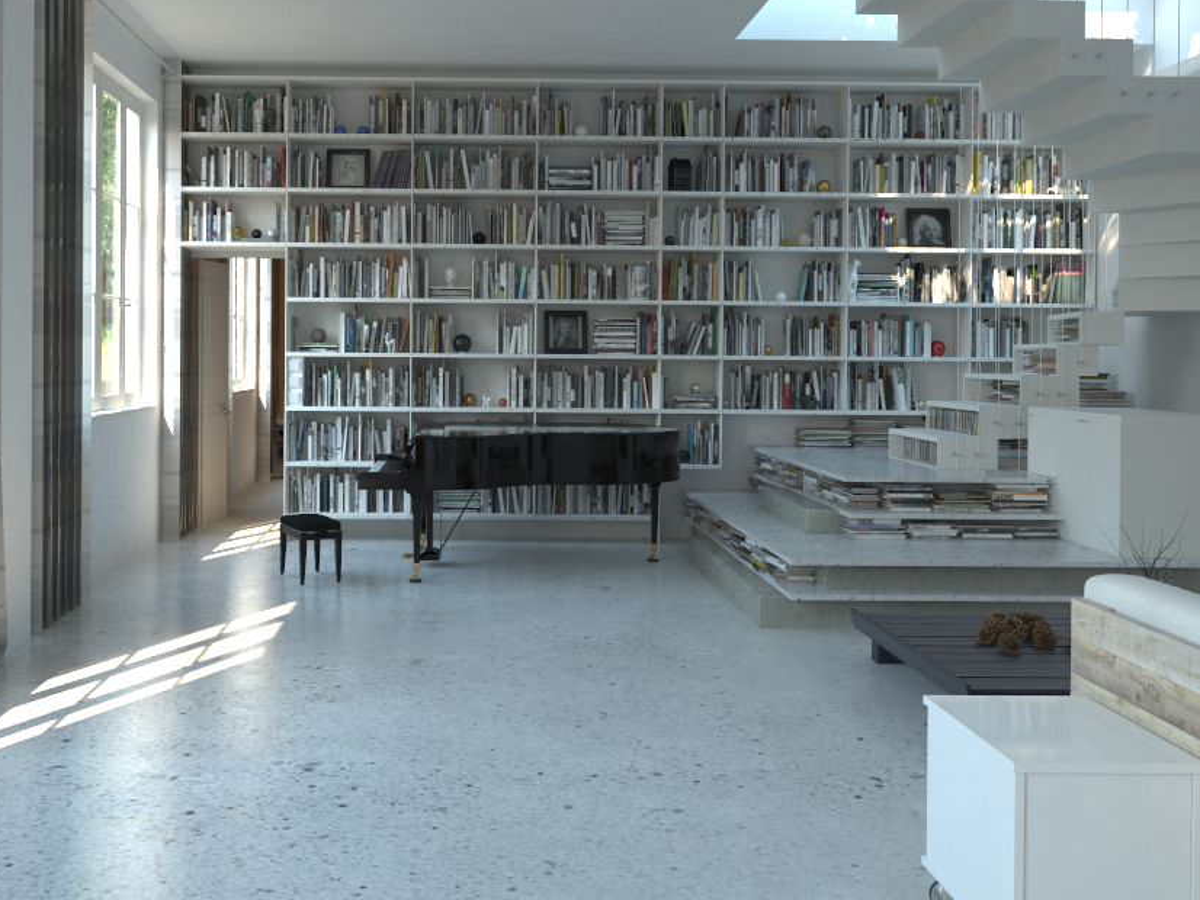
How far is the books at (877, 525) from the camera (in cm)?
670.5
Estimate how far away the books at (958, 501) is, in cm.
681.0
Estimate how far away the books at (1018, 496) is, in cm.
682.8
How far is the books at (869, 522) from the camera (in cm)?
671.7
